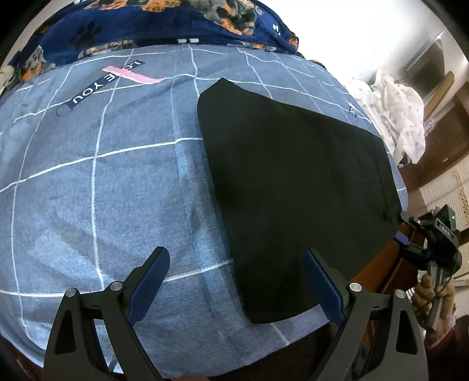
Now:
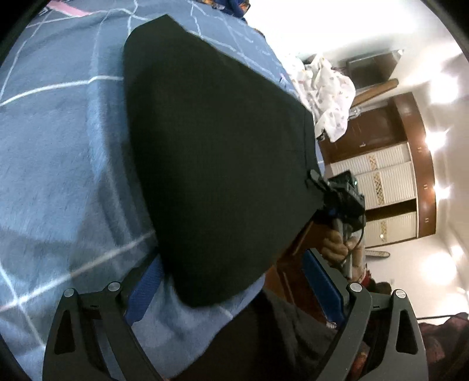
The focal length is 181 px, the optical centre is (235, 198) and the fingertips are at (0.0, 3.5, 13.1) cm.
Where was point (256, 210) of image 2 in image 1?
[326, 243]
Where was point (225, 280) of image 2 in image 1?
[281, 303]
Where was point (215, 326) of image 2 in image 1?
[269, 345]
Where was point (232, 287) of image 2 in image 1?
[288, 311]
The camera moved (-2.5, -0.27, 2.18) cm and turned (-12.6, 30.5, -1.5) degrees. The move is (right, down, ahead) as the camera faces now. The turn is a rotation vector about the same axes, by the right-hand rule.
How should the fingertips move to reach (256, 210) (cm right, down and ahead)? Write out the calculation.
Same point in image 1: (326, 243)
Lens distortion: too large to triangulate
Depth ≈ 14.6 cm
Right of the camera = (x − centre x) × depth ÷ focal length = (256 − 235) × 14.6 ÷ 181 = 1.7 cm
Down from the camera = (y − centre y) × depth ÷ focal length = (210 − 198) × 14.6 ÷ 181 = 1.0 cm
From the fingertips = (right, down, depth) − fingertips = (1.7, 1.0, 14.6) − (0.0, 3.5, 13.1) = (1.7, -2.5, 1.5) cm
If I closed now, would that point be between the fingertips? no
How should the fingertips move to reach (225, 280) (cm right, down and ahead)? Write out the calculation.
Same point in image 1: (281, 303)
Lens distortion: too large to triangulate
Depth ≈ 11.7 cm
Right of the camera ≈ -0.6 cm
Down from the camera ≈ 5.7 cm
From the fingertips = (right, down, depth) − fingertips = (-0.6, 5.7, 11.7) − (0.0, 3.5, 13.1) = (-0.6, 2.2, -1.4) cm
If I closed now, would that point be between the fingertips? no
